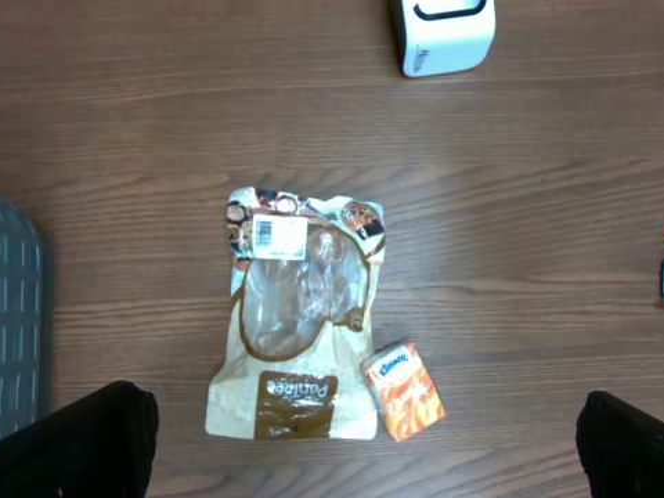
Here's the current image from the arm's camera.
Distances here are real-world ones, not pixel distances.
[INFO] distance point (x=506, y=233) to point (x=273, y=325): 0.250 metres.
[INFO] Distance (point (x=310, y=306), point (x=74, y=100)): 0.317 metres.
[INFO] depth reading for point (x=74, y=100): 0.468 metres.
